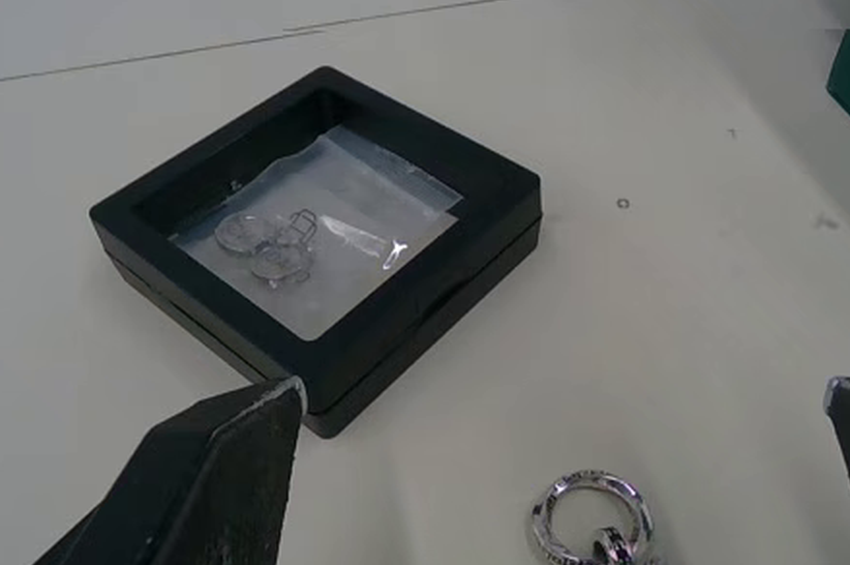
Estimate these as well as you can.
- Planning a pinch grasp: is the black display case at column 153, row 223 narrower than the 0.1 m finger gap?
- Yes.
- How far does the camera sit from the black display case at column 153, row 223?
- The camera is 0.166 m from the black display case at column 153, row 223.
